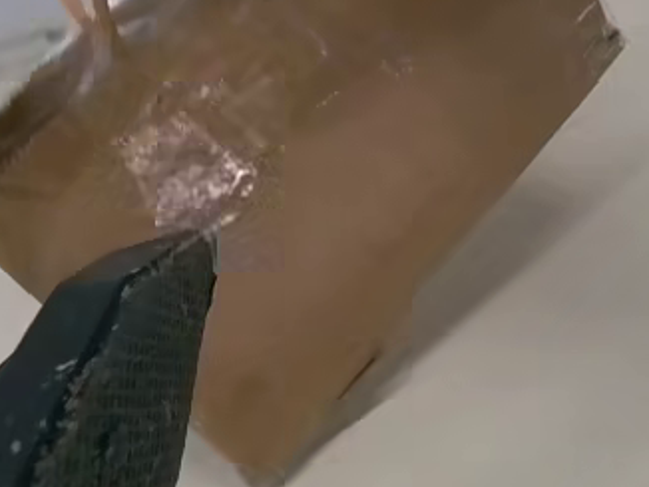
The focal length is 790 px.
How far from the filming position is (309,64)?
23.8 cm

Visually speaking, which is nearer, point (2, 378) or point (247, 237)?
point (2, 378)

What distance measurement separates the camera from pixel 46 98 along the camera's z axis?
228 mm

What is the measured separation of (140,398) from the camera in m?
0.080

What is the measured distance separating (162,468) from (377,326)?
0.172 metres

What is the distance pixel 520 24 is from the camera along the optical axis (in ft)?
0.836

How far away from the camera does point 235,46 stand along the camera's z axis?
233 mm

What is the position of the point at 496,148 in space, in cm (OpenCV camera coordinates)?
(5.7, -3.2, 25.7)

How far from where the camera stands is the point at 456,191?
0.835 ft

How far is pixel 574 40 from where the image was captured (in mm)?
261

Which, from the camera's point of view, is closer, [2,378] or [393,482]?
[2,378]

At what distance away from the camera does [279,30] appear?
0.235 metres

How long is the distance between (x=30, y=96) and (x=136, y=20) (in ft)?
0.119

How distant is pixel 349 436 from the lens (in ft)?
0.884

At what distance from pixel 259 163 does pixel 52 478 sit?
0.180 metres

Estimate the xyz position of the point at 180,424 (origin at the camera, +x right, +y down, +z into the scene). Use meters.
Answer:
(-0.016, 0.021, 0.094)

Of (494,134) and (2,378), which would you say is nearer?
(2,378)

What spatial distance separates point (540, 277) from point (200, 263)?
23.0 centimetres

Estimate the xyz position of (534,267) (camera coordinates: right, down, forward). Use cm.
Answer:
(8.5, 1.0, 31.4)

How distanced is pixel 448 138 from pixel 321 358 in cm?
8.1
